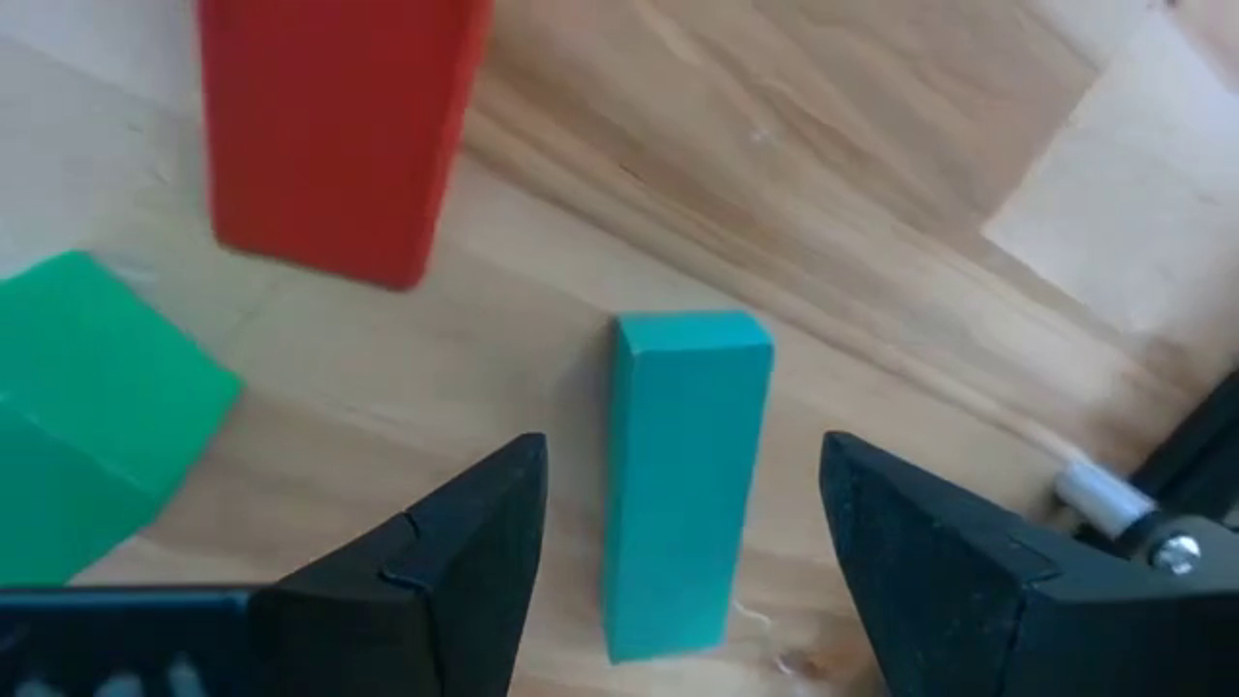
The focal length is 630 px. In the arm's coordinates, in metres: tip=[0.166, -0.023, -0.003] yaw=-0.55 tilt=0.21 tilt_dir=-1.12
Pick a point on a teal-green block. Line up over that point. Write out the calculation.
Teal-green block: pixel (694, 357)
Going straight down, the gripper lands at: (692, 456)
Error right in the image ≈ 0.000 m
Error up in the image ≈ 0.020 m
Image right, in the arm's axes = (cos(yaw), sin(yaw)) = (cos(-0.55), sin(-0.55)) = (0.853, -0.523)
Image up, in the arm's axes = (-sin(yaw), cos(yaw)) = (0.523, 0.853)
Move = error right · image right + error up · image up = 0.000 · (0.853, -0.523) + 0.020 · (0.523, 0.853) = (0.010, 0.017) m
New position = tip + move = (0.166, -0.023) + (0.010, 0.017) = (0.176, -0.006) m
Length of the move = √(0.010² + 0.017²) = 0.01972 m
Lined up before the move (within 0.02 m)? 0.01972 < 0.02, so yes
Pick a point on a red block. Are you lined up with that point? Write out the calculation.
Red block: pixel (337, 76)
Going straight down, the gripper lands at: (692, 456)
Error right in the image ≈ -0.047 m
Error up in the image ≈ 0.061 m
Image right, in the arm's axes = (cos(yaw), sin(yaw)) = (cos(-0.55), sin(-0.55)) = (0.853, -0.523)
Image up, in the arm's axes = (-sin(yaw), cos(yaw)) = (0.523, 0.853)
Move = error right · image right + error up · image up = -0.047 · (0.853, -0.523) + 0.061 · (0.523, 0.853) = (-0.008, 0.077) m
New position = tip + move = (0.166, -0.023) + (-0.008, 0.077) = (0.158, 0.054) m
Length of the move = √((-0.008)² + 0.077²) = 0.077 m
Lined up (within 0.02 m)? 0.077 ≥ 0.02, so no
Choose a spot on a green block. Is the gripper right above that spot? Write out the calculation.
Green block: pixel (119, 395)
Going straight down, the gripper lands at: (692, 456)
Error right in the image ≈ -0.079 m
Error up in the image ≈ 0.024 m
Image right, in the arm's axes = (cos(yaw), sin(yaw)) = (cos(-0.55), sin(-0.55)) = (0.853, -0.523)
Image up, in the arm's axes = (-sin(yaw), cos(yaw)) = (0.523, 0.853)
Move = error right · image right + error up · image up = -0.079 · (0.853, -0.523) + 0.024 · (0.523, 0.853) = (-0.055, 0.062) m
New position = tip + move = (0.166, -0.023) + (-0.055, 0.062) = (0.111, 0.039) m
Length of the move = √((-0.055)² + 0.062²) = 0.083 m
Lined up (within 0.02 m)? 0.083 ≥ 0.02, so no
